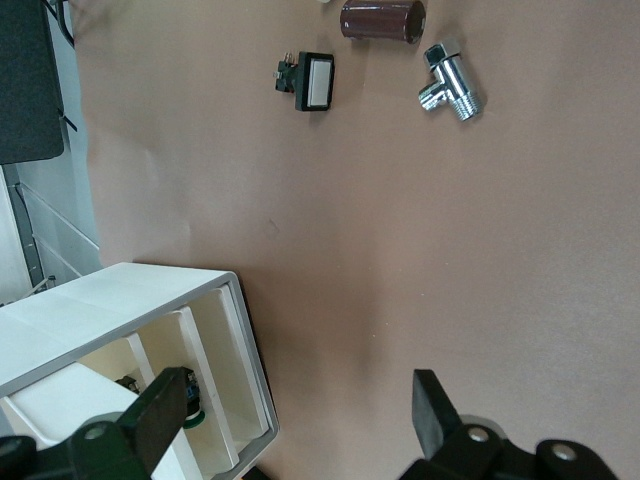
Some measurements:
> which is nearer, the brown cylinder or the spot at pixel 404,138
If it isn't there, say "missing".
The brown cylinder.
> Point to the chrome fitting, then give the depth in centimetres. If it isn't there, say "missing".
450,89, 28 cm
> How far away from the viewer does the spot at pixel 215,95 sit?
47 cm.
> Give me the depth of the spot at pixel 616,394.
29 cm.
